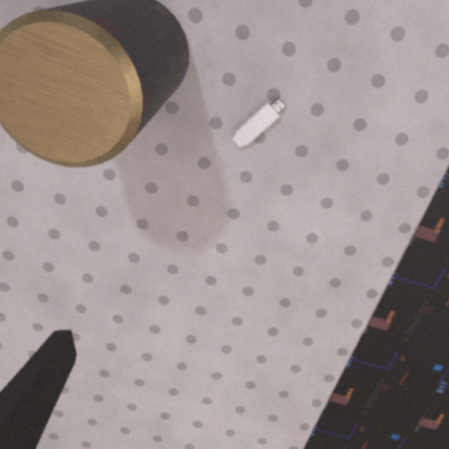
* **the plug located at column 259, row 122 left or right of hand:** Left
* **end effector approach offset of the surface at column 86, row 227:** 24.8 cm
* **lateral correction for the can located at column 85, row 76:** 8.1 cm left
